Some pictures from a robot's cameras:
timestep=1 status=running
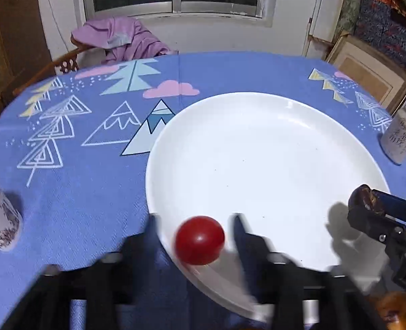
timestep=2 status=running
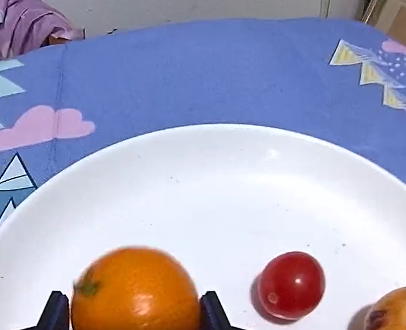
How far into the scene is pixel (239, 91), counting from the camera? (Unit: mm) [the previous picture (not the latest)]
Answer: about 320 mm
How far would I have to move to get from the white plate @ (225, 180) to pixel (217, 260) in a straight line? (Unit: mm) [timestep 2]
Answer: about 49 mm
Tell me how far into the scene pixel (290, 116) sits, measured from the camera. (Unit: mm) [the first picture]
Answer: about 253 mm
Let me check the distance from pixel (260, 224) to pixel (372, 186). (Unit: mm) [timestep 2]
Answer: about 74 mm
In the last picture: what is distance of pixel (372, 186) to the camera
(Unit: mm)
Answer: about 196 mm
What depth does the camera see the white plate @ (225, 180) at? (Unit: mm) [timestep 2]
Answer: about 205 mm
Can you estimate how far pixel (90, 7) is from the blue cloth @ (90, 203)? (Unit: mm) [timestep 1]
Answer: about 1345 mm
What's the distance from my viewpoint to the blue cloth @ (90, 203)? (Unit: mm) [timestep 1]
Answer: about 178 mm
